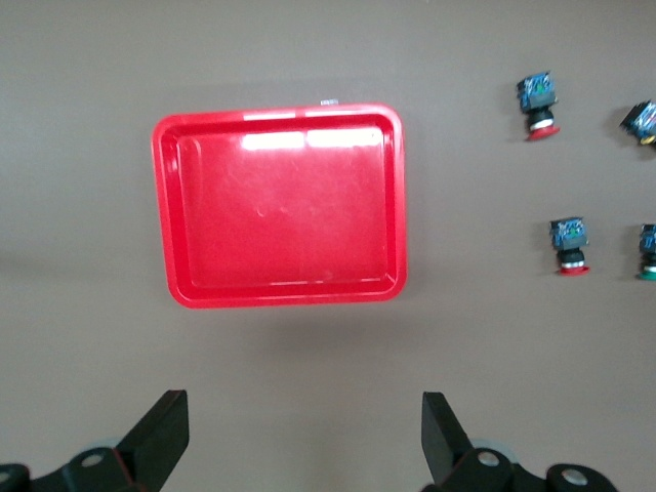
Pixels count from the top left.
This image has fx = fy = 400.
Query: Find the gripper displacement, left-right and up-down in the camera view, that aligns it with the tray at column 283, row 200.
Options: 5.8 centimetres to the left and 9.7 centimetres down | 5.8 centimetres to the left and 9.7 centimetres up | 5.8 centimetres to the right and 9.7 centimetres up | 5.8 centimetres to the right and 9.7 centimetres down
Result: 5.8 centimetres to the left and 9.7 centimetres up
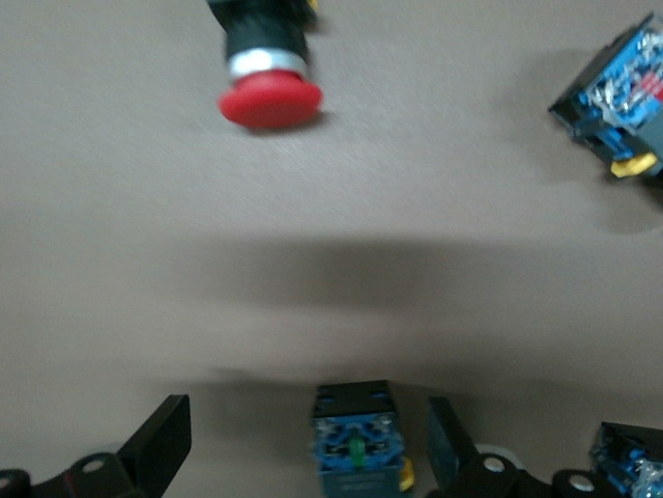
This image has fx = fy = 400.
Query: Find the gripper displacement, left-right and up-down in the camera view, that aligns it with the red button.
Options: 1.3 centimetres to the left and 11.8 centimetres down | 1.3 centimetres to the left and 11.8 centimetres up
Result: 1.3 centimetres to the left and 11.8 centimetres up
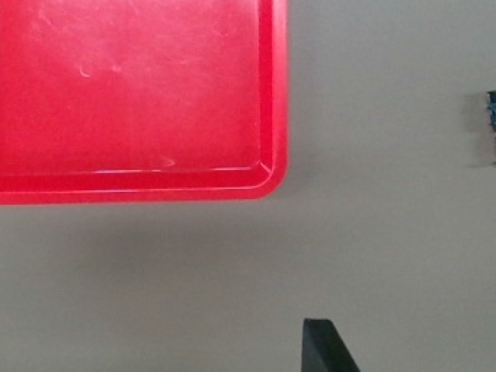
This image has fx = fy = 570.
Query: Find the gripper displacement, left-right and up-down in the camera view, that aligns it with the tray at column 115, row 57.
Options: 4.8 centimetres to the right and 8.8 centimetres down | 4.8 centimetres to the left and 8.8 centimetres down | 4.8 centimetres to the left and 8.8 centimetres up | 4.8 centimetres to the right and 8.8 centimetres up
Result: 4.8 centimetres to the left and 8.8 centimetres up
